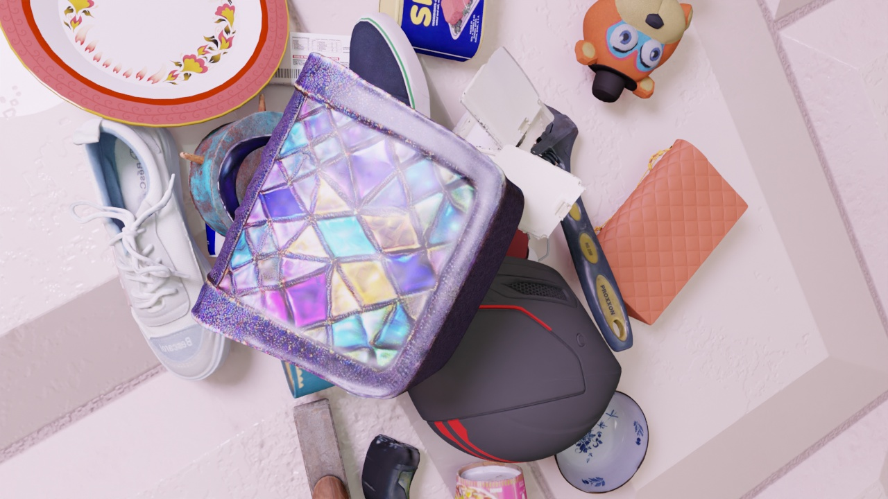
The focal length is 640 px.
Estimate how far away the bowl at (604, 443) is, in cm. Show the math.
Endpoints: (641, 408), (569, 484)
Physical size ≈ 11.5 cm
Apparent size = √((641 - 569)² + (484 - 408)²) = 105 px
Distance = focal length · physical size / apparent size = 640 · 11.5 / 105 = 70.1 cm
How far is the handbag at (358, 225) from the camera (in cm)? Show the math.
Endpoints: (426, 116), (303, 368)
Physical size ≈ 20.9 cm
Apparent size = √((426 - 303)² + (368 - 116)²) = 280 px
Distance = focal length · physical size / apparent size = 640 · 20.9 / 280 = 47.8 cm
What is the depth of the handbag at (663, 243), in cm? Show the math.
Endpoints: (731, 186), (628, 314)
Physical size ≈ 18.0 cm
Apparent size = √((731 - 628)² + (314 - 186)²) = 164 px
Distance = focal length · physical size / apparent size = 640 · 18.0 / 164 = 70.2 cm
